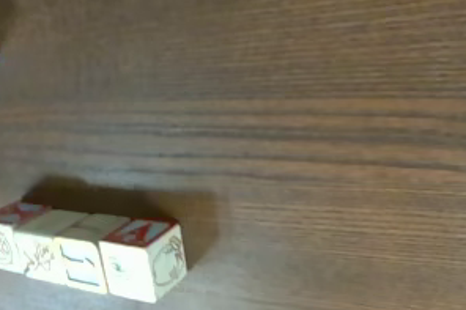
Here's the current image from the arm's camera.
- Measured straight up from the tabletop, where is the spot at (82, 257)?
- 0.030 m
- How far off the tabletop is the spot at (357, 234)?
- 0.000 m
